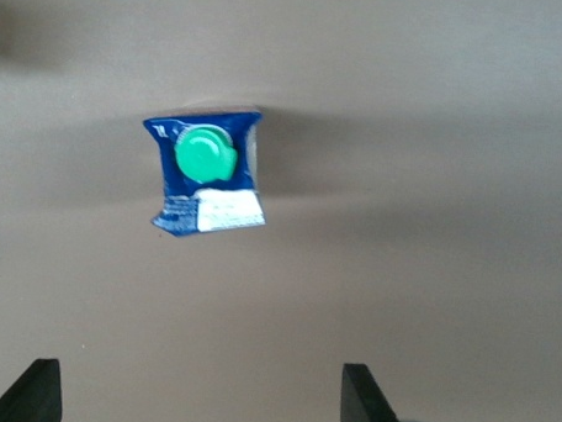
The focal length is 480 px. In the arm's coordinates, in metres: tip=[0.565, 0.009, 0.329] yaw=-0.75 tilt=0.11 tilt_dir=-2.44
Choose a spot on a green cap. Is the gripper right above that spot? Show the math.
Green cap: at (207, 157)
Where the gripper would land: (225, 208)
Error right in the image ≈ -0.004 m
Error up in the image ≈ 0.069 m
Image right, in the arm's axes = (cos(yaw), sin(yaw)) = (cos(-0.75), sin(-0.75)) = (0.732, -0.682)
Image up, in the arm's axes = (-sin(yaw), cos(yaw)) = (0.682, 0.732)
Move = error right × image right + error up × image up = -0.004 × (0.732, -0.682) + 0.069 × (0.682, 0.732) = (0.044, 0.053) m
Target = tip + move = (0.565, 0.009) + (0.044, 0.053) = (0.609, 0.062) m
Length of the move = √(0.044² + 0.053²) = 0.069 m
Lined up (within 0.02 m)? 0.069 ≥ 0.02, so no
